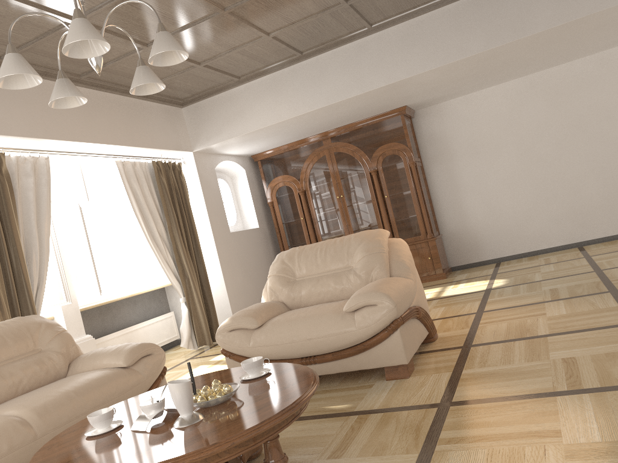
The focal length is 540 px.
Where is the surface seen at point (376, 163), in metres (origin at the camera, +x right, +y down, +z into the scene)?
(0.91, -0.92, 7.17)

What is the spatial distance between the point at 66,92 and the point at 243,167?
530cm

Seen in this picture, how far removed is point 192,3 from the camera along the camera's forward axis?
4086 mm

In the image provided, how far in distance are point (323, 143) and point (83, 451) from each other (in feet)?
19.4

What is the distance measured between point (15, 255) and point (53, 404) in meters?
1.87

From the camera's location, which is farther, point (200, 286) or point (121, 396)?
point (200, 286)

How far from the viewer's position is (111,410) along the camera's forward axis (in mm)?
2169

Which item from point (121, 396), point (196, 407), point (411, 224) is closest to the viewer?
point (196, 407)

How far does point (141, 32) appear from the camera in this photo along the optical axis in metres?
4.36

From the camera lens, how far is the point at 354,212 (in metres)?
7.35

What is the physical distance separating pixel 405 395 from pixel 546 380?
0.71 m

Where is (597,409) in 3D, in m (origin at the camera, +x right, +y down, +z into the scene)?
(1.17, 0.72, 2.17)

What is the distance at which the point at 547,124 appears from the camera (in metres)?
6.85

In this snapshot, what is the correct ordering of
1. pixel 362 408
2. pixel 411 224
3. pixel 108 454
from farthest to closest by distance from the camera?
pixel 411 224, pixel 362 408, pixel 108 454

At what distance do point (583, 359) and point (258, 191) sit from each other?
570 centimetres

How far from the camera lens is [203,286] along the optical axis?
632 centimetres

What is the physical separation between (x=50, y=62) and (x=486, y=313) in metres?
4.19

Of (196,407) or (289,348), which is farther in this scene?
(289,348)

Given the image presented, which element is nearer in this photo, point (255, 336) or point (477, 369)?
point (477, 369)

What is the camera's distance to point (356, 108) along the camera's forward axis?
252 inches

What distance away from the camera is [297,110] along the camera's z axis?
19.7 ft

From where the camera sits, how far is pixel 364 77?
5674mm

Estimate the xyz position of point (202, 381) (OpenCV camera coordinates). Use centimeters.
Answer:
(-52, 74, 262)
